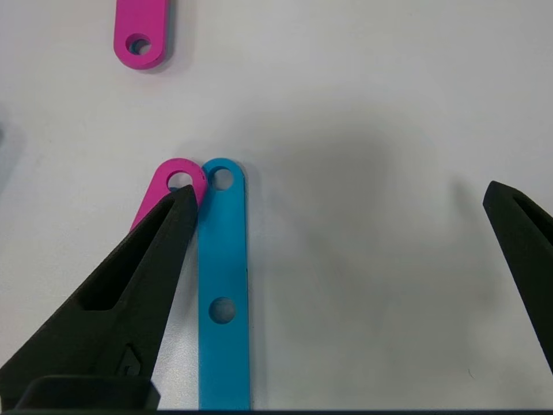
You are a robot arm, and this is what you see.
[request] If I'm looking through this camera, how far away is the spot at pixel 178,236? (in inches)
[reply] 4.6 in.
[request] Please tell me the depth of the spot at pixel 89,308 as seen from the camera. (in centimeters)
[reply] 8.5 cm.
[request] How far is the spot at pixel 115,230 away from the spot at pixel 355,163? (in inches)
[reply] 4.1 in.
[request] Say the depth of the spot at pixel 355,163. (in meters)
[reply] 0.163 m.
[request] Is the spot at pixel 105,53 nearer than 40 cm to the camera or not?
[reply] Yes.
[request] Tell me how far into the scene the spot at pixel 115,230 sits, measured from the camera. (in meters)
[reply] 0.155 m.
